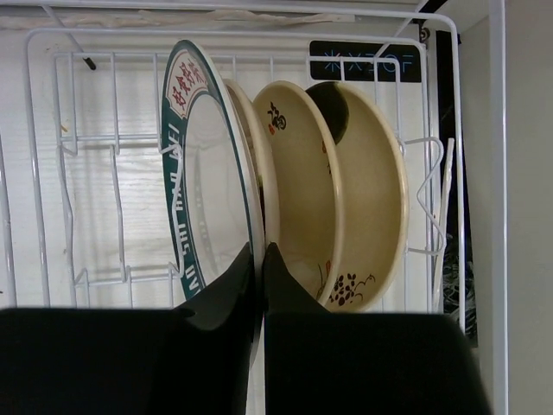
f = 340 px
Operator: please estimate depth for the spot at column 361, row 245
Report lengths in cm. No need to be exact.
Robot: 20 cm.
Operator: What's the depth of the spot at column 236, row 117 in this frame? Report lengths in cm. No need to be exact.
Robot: 13 cm.
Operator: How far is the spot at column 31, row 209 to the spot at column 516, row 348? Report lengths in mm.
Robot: 453 mm.
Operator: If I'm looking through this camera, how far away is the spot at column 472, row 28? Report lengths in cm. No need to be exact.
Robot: 32 cm.
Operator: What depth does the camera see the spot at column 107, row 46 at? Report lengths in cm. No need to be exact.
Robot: 27 cm.
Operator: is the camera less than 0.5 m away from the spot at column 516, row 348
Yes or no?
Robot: Yes.
